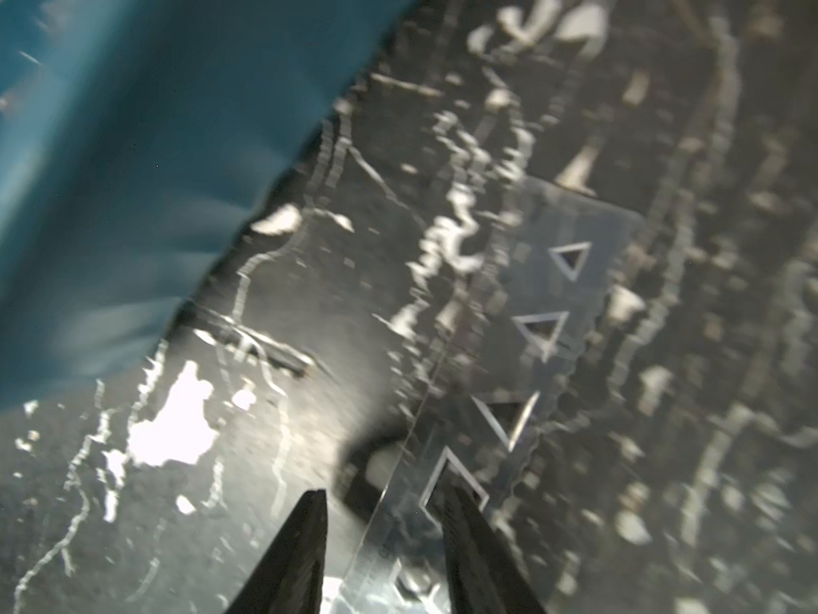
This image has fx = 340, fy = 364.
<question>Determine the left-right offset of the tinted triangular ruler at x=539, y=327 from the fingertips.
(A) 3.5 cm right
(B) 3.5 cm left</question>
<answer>A</answer>
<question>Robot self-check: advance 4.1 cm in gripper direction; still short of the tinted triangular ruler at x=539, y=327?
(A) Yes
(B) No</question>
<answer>B</answer>
